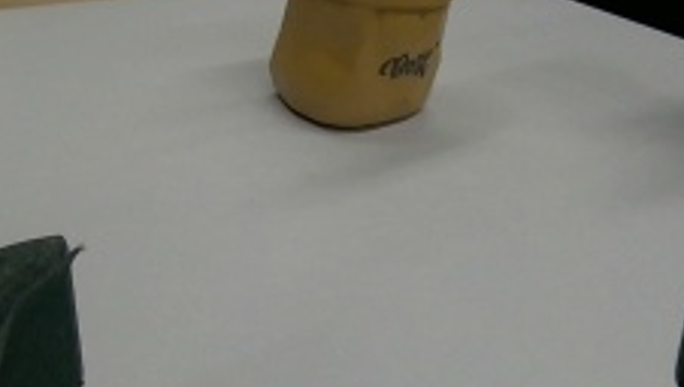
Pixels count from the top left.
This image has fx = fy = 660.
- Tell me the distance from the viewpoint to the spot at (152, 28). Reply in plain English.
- The range from the camera to the spot at (152, 28) is 40.2 cm.
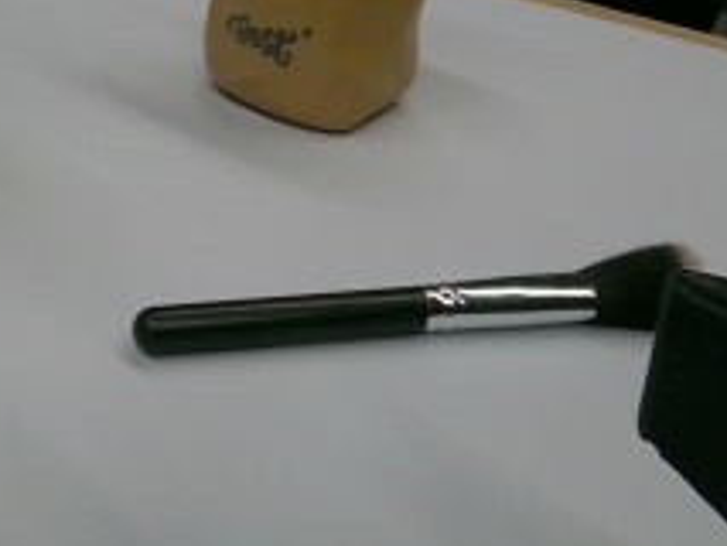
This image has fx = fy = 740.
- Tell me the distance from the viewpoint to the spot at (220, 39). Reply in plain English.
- The range from the camera to the spot at (220, 39) is 28.2 cm.
